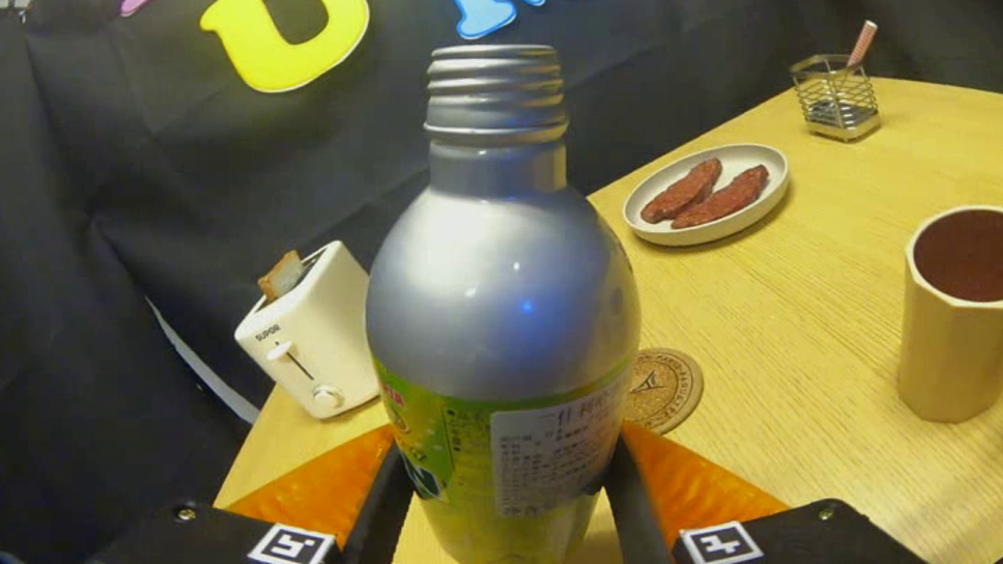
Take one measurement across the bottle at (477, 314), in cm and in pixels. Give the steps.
Physical span ~ 5.7 cm
Endpoints: (369, 348), (630, 268)
Apparent span = sqrt((630 - 369)**2 + (348 - 268)**2) = 273 px
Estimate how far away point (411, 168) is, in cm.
74.5
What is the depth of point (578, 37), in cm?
71.2
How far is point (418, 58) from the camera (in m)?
0.69
